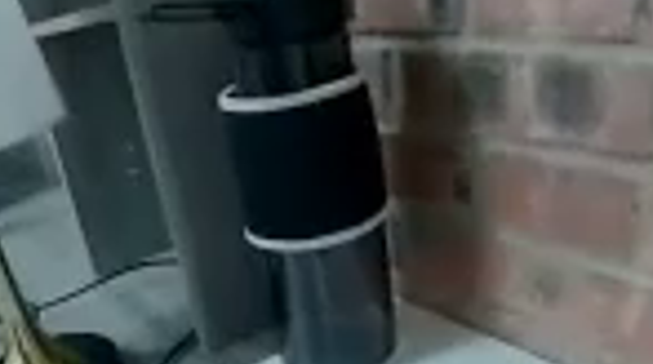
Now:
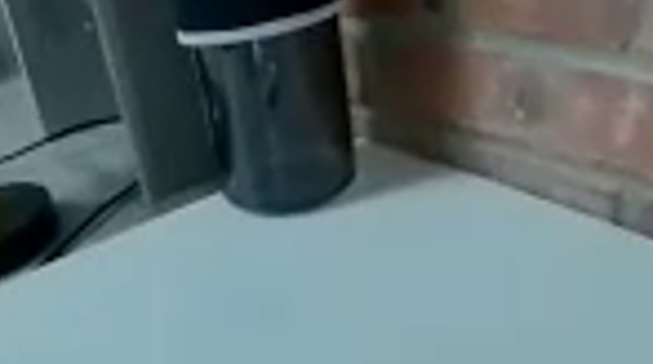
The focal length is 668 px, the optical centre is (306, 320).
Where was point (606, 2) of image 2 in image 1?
[614, 221]
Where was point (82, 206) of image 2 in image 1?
[145, 357]
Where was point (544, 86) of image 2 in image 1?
[560, 279]
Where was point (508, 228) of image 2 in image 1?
out of view
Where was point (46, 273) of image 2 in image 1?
out of view
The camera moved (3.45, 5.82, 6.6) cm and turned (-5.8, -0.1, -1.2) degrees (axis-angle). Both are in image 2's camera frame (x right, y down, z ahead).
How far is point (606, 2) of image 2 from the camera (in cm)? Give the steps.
Same point in image 1: (614, 221)
Lens distortion: too large to triangulate
Depth ≈ 27.0 cm
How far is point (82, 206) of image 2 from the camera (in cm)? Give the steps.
Same point in image 1: (145, 357)
Lens distortion: too large to triangulate
Depth ≈ 48.8 cm
